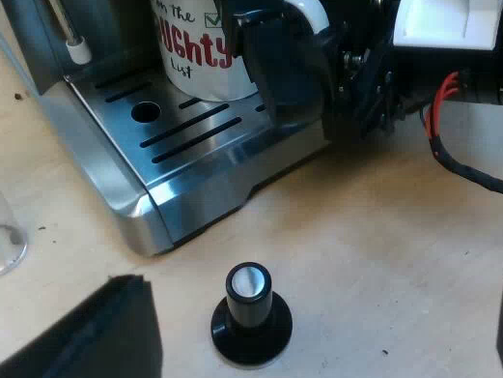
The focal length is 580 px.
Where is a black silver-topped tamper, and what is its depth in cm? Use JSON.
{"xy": [249, 314], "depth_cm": 31.8}
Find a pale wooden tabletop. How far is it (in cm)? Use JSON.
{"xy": [402, 225], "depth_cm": 41.6}
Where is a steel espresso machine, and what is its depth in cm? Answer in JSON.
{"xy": [188, 177], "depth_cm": 36.3}
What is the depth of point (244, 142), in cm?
38.1
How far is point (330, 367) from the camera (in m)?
0.354
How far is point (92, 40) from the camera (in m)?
0.387
